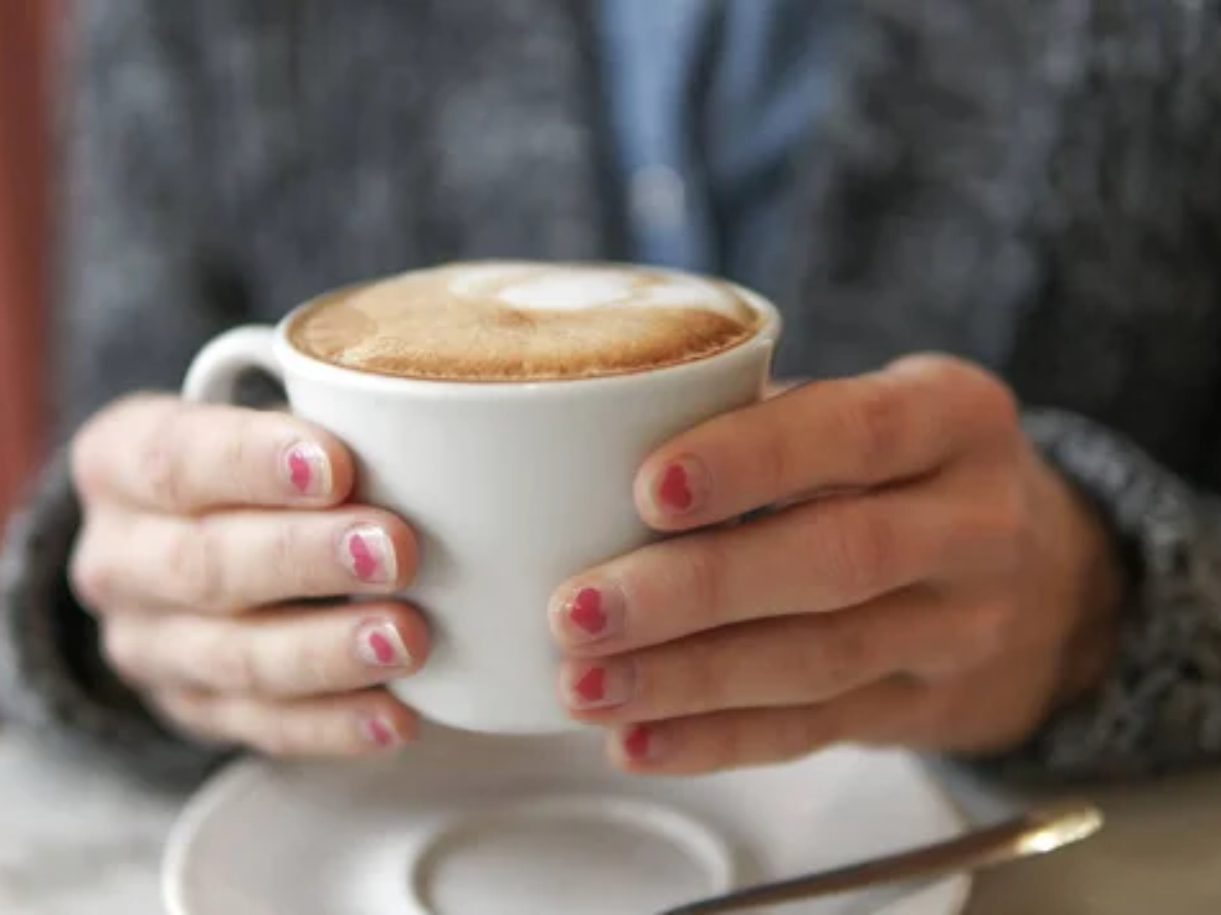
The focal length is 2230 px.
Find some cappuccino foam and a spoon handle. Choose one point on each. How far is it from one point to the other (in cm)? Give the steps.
Cappuccino foam: pixel (523, 319), depth ≈ 41.0 cm
Spoon handle: pixel (885, 870), depth ≈ 43.6 cm
Difference across the image ≈ 12.7 cm
Depth difference = 43.6 − 41.0 = 2.6 cm
Straight-line distance = √(difference across the image² + depth difference²) = √(12.7² + 2.6²) = 13.0 cm
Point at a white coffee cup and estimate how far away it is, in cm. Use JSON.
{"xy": [497, 494], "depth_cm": 39.8}
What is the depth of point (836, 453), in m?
0.424
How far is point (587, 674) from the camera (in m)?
0.417
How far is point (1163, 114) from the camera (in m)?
0.584
